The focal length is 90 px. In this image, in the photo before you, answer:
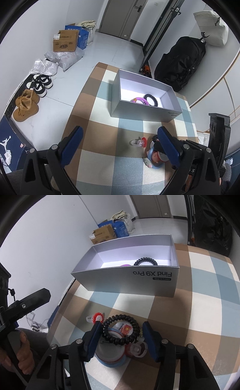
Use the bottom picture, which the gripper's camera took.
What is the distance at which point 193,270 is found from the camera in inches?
5.39

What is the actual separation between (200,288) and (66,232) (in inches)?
45.29

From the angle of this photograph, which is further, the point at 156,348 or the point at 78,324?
the point at 78,324

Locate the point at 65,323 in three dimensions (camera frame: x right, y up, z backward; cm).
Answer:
(-13.2, -5.7, -18.1)

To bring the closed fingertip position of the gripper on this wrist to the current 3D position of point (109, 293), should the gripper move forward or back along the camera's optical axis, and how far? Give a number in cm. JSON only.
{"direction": "forward", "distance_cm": 5.1}

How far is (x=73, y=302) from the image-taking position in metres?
0.206

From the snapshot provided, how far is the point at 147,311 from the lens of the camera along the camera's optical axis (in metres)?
0.135

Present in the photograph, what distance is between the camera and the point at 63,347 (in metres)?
0.064

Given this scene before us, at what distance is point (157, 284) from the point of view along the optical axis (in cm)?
11.5

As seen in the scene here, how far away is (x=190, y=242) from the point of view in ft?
2.095

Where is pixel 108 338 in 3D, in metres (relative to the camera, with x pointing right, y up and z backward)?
(-0.016, -0.046, -0.101)

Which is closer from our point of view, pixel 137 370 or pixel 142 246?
pixel 137 370

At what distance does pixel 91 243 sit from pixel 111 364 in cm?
126.7

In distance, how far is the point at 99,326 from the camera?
0.102m

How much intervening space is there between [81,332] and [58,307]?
0.800 m

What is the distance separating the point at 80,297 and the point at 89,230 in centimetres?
114.9

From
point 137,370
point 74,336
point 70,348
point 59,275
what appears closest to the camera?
point 70,348

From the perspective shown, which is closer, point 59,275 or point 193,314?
point 193,314

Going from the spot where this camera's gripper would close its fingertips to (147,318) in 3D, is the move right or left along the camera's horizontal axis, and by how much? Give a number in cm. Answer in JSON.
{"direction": "right", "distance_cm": 3.5}

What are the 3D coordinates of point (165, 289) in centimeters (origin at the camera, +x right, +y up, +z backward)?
(6.1, 1.4, -12.0)

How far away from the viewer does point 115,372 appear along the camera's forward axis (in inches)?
3.99

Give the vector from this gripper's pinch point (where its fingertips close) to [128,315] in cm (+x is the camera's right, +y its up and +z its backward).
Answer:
(0.7, 1.1, -1.4)

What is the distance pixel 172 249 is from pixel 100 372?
22.7cm

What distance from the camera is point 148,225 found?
1269 mm

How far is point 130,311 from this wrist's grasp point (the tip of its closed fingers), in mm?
25

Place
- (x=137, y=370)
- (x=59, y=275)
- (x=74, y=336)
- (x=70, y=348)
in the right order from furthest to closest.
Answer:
1. (x=59, y=275)
2. (x=74, y=336)
3. (x=137, y=370)
4. (x=70, y=348)

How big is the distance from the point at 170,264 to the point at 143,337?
150 mm
